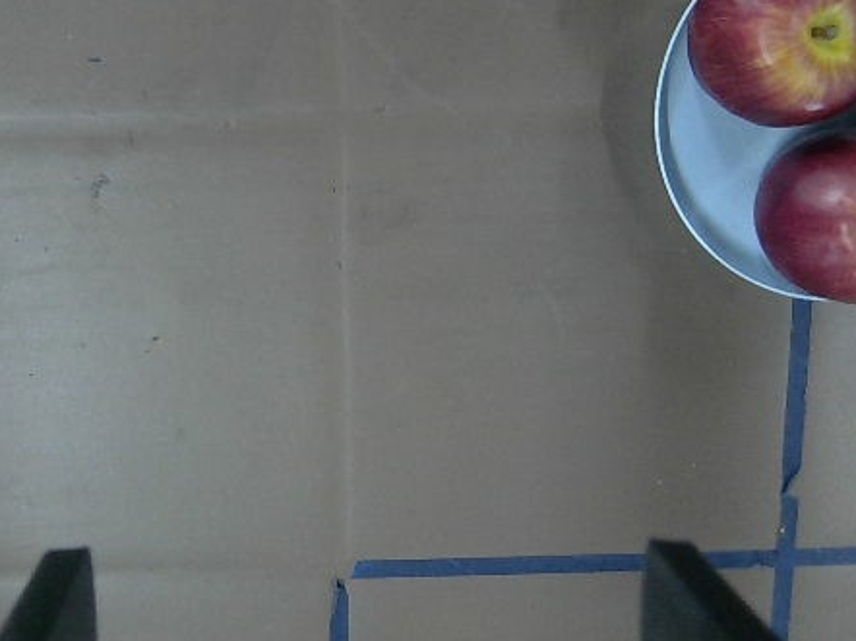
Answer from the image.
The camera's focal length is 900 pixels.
Along the gripper's pointing direction, how far is the fingertip plane from the smooth round apple at column 793, row 28?
around 21.9 centimeters

Tell me the up/down offset of the smooth round apple at column 793, row 28 relative to the end effector's line of sight in the wrist image.
up 12.4 centimeters

how far left or right do the fingers have to go to be in line with the smooth round apple at column 793, row 28
right 18.7 centimeters

